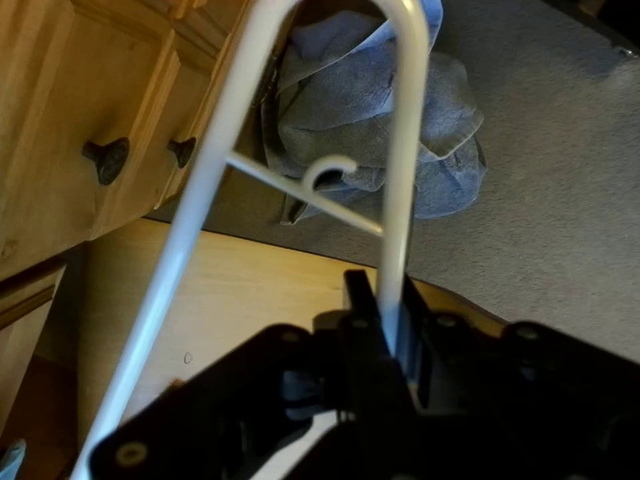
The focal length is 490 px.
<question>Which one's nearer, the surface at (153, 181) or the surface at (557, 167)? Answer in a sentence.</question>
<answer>The surface at (153, 181) sits closer.</answer>
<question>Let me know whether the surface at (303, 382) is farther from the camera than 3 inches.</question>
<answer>yes</answer>
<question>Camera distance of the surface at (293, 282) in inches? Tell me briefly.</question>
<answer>22.1 inches.</answer>
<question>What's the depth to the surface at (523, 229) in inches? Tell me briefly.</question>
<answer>Approximately 37.2 inches.</answer>
